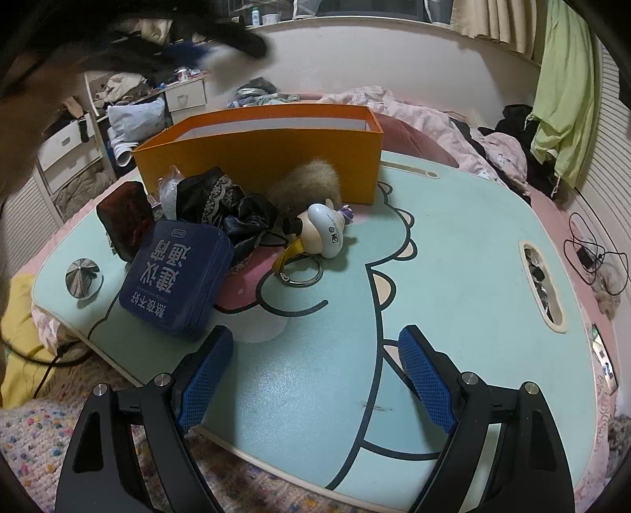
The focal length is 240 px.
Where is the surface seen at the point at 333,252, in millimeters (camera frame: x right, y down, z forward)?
(12, -8, 146)

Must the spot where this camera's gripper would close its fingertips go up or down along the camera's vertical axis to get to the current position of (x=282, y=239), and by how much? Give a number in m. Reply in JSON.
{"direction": "up", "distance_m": 0.054}

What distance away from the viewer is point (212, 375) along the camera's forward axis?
0.276ft

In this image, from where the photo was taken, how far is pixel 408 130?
32.5 cm

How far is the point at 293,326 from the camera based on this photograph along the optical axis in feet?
0.411

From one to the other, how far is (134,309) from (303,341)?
0.315 feet

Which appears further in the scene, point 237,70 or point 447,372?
point 237,70

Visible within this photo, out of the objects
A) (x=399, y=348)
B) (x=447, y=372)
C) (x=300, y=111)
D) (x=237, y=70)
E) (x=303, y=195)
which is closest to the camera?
(x=447, y=372)

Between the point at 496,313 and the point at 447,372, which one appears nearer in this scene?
the point at 447,372

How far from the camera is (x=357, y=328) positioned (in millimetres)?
123

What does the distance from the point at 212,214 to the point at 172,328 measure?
0.077 m

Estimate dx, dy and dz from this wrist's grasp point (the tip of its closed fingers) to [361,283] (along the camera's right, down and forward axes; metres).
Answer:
(0.027, -0.025, 0.014)

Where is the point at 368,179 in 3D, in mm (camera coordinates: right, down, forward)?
(43, -68, 180)

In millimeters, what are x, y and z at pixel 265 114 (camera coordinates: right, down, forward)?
(-59, -183, 249)

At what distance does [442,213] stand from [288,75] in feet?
4.430

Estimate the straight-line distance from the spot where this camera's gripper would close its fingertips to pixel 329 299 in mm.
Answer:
20

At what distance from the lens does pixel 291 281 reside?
0.478ft

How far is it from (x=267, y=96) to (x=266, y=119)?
1.131m

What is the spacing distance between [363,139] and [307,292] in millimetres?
113

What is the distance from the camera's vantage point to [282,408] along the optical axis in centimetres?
9.7

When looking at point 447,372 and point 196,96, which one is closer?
point 447,372

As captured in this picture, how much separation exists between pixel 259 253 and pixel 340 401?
0.352 ft

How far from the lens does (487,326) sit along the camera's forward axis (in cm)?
11.9

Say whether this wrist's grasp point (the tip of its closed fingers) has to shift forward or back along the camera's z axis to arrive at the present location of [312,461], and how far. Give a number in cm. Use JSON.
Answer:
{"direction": "back", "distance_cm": 5.0}

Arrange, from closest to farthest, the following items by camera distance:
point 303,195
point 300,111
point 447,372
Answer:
point 447,372, point 303,195, point 300,111

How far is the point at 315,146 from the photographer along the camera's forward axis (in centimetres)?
16.2

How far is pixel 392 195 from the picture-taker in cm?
21.3
